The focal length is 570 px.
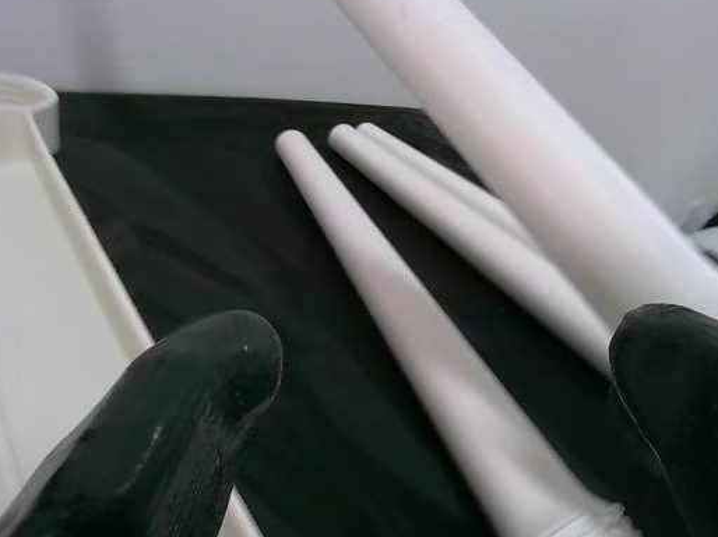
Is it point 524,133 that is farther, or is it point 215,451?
point 524,133

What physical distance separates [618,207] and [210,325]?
142mm

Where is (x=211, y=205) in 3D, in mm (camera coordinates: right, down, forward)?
(-94, -40, 371)

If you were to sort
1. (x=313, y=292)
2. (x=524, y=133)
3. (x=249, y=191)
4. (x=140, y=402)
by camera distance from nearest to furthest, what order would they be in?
(x=140, y=402) < (x=524, y=133) < (x=313, y=292) < (x=249, y=191)

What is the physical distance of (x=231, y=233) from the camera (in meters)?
0.346

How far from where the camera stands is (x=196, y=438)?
6.8 cm

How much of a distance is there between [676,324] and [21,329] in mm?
235

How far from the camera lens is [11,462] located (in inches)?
7.29

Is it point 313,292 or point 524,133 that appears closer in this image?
point 524,133

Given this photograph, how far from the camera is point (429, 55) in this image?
206 mm

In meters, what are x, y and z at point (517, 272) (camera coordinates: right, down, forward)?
(0.093, 0.002, 0.328)

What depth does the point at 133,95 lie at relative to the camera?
47.9 cm

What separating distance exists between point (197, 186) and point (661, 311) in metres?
0.345

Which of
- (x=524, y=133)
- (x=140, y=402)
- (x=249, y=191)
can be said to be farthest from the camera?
(x=249, y=191)

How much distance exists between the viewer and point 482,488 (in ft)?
0.662

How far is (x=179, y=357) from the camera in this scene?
77 millimetres

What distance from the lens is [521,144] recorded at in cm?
19.1

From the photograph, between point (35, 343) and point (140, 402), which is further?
point (35, 343)

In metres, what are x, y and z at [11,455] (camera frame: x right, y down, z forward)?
(-0.112, 0.061, 0.187)

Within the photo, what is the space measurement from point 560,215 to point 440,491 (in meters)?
0.114

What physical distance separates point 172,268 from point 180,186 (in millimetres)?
98

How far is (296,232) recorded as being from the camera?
0.361m

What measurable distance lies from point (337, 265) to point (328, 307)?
0.042 meters
